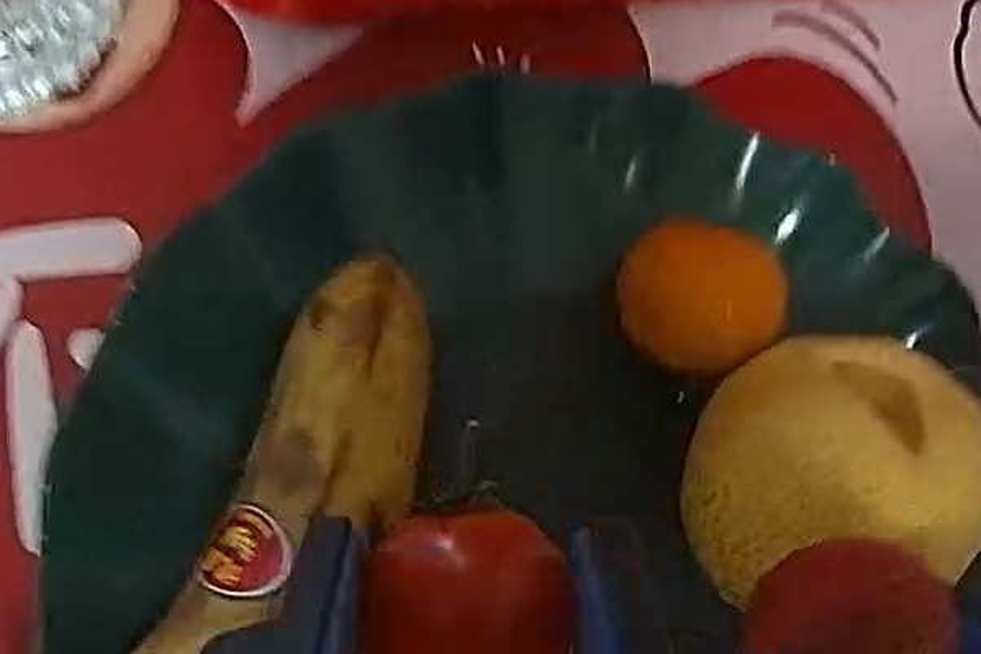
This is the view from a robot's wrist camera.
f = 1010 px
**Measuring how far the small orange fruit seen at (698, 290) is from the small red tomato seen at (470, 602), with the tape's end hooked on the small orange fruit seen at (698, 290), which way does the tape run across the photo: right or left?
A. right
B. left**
B

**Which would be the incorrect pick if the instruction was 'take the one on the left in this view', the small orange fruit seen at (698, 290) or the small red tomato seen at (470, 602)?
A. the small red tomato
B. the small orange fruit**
B

